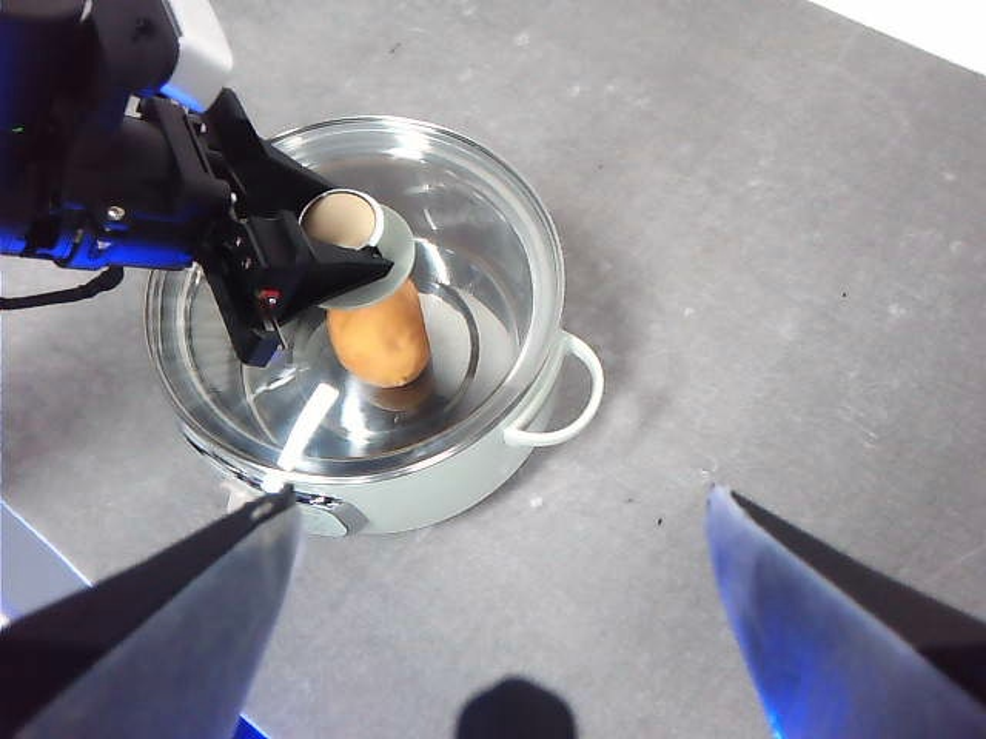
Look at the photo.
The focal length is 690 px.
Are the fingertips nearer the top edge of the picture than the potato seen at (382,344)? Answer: No.
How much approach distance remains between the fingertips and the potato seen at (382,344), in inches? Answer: ~11.3 in.
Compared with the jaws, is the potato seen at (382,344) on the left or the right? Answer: Left.
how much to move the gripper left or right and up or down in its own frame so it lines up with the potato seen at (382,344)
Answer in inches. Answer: Left 2.9 in, down 2.7 in.
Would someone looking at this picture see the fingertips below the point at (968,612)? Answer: No.
